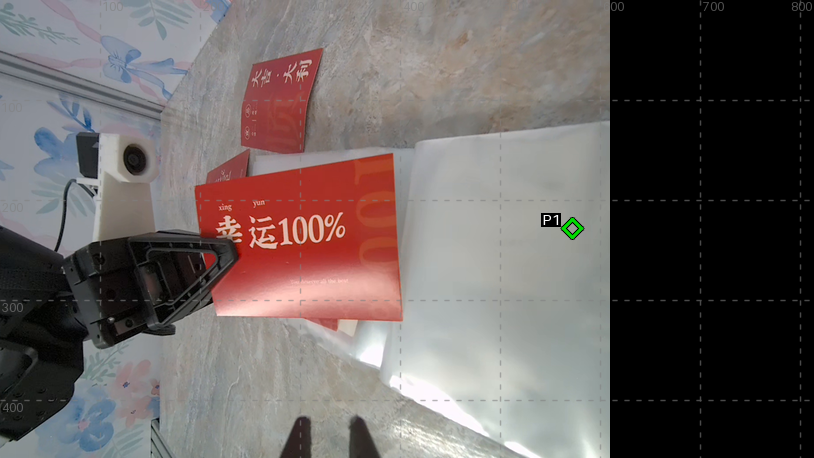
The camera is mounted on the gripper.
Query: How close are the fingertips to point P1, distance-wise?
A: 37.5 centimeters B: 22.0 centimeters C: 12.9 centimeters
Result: C
